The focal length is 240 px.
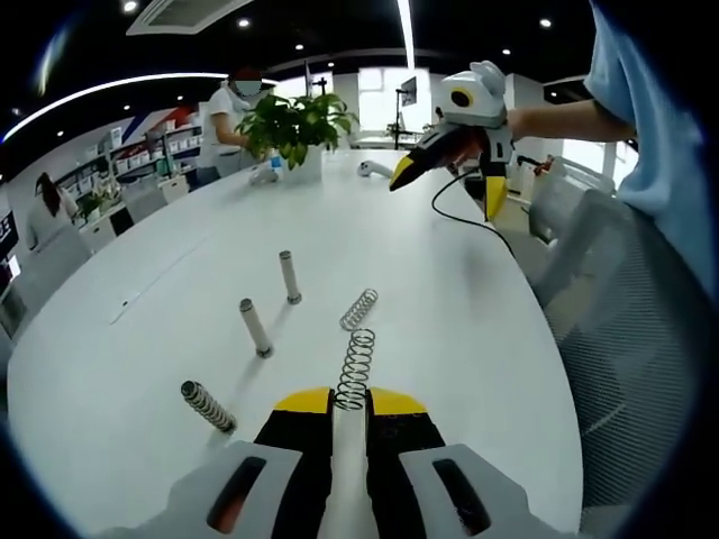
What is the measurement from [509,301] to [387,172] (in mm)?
631

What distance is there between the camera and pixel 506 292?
24.8 cm

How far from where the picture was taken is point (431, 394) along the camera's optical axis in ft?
0.518

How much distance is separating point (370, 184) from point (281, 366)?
60.9cm

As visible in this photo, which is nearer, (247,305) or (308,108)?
(247,305)

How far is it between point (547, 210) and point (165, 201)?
294.9 centimetres

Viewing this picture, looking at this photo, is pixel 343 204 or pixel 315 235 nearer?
pixel 315 235

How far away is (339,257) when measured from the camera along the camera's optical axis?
32.3 cm

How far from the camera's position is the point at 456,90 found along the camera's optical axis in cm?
17.8

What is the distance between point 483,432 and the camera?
0.125 meters

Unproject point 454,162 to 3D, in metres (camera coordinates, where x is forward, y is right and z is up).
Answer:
(0.286, 0.142, 0.166)

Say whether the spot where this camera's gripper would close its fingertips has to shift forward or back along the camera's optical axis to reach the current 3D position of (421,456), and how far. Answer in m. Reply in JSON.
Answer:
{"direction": "back", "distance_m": 0.064}

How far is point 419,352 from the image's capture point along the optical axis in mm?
192

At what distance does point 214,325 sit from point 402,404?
0.220m

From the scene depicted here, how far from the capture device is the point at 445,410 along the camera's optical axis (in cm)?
14.6

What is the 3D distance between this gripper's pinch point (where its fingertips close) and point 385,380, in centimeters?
6.4

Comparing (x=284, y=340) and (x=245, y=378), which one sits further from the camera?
(x=284, y=340)

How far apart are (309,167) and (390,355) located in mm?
689

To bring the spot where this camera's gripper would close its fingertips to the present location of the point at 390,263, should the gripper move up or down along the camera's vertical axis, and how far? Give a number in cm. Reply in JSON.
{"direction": "up", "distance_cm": 7.9}

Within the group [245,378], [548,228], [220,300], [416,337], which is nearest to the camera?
[245,378]

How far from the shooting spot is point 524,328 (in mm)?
200

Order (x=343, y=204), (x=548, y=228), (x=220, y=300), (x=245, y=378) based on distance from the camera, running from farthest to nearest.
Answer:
(x=548, y=228)
(x=343, y=204)
(x=220, y=300)
(x=245, y=378)

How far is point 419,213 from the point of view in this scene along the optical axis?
45.6 cm

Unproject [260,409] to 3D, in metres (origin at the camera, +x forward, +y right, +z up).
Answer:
(0.150, -0.071, -0.099)

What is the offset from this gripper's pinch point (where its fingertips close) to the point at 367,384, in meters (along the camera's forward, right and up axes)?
(0.053, 0.007, -0.022)

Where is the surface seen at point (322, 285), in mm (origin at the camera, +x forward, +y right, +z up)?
(273, -36, -8)

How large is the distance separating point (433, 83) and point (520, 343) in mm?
5707
